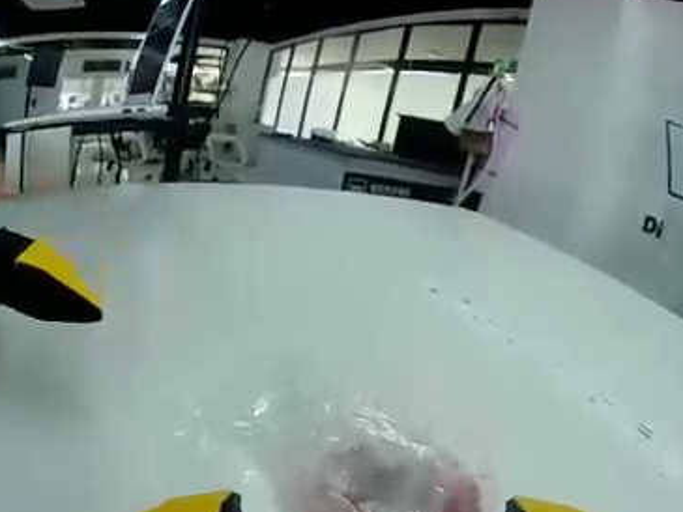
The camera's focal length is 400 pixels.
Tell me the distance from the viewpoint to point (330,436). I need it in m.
0.174 m
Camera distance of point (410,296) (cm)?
37.0 cm
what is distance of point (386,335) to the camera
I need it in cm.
28.3 cm
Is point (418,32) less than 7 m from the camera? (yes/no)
yes
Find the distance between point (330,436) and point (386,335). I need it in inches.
4.7 in
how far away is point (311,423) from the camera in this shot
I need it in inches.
7.1 in
